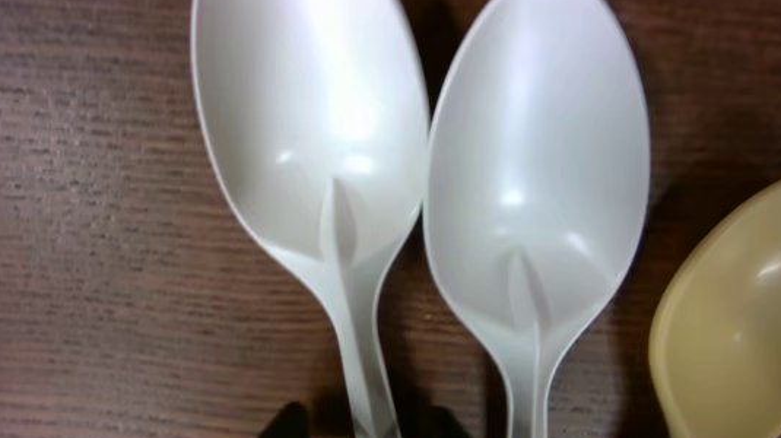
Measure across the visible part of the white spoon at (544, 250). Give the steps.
Actual span ≈ 3.6 cm
Edge pixels: (424, 239), (631, 258)
Span in pixels = √((631 − 424)² + (258 − 239)²) = 208 px
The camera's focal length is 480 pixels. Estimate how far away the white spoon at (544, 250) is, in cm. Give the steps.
Depth = focal length × actual span ÷ span in pixels = 480 × 3.6 ÷ 208 = 8.3 cm
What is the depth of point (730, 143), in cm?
8.8
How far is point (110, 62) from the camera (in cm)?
8.9
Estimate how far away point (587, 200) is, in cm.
8.1
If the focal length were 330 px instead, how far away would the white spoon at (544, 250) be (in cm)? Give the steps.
Depth = focal length × actual span ÷ span in pixels = 330 × 3.6 ÷ 208 = 5.7 cm
